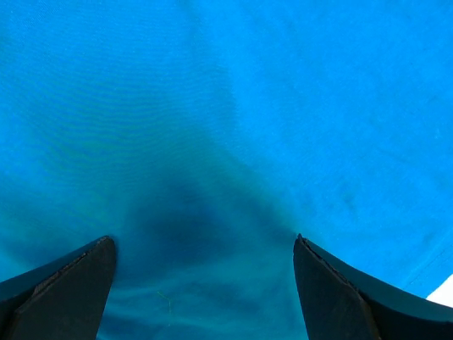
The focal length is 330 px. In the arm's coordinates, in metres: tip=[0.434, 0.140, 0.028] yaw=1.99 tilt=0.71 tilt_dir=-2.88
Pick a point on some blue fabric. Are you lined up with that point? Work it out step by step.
Blue fabric: at (201, 133)
Where the gripper would land, going straight down: (201, 239)
Gap right in the picture: about 0.000 m
Gap up in the picture: about 0.049 m
Picture right, in the arm's axes = (cos(yaw), sin(yaw)) = (cos(1.99), sin(1.99)) = (-0.407, 0.913)
Picture up, in the arm's axes = (-sin(yaw), cos(yaw)) = (-0.913, -0.407)
Move = gap right * picture right + gap up * picture up = 0.000 * (-0.407, 0.913) + 0.049 * (-0.913, -0.407) = (-0.045, -0.020) m
Goal = tip + move = (0.434, 0.140) + (-0.045, -0.020) = (0.389, 0.120) m
Length of the move = sqrt((-0.045)^2 + (-0.020)^2) = 0.049 m
Lined up (within 0.02 m)? 0.049 >= 0.02, so no
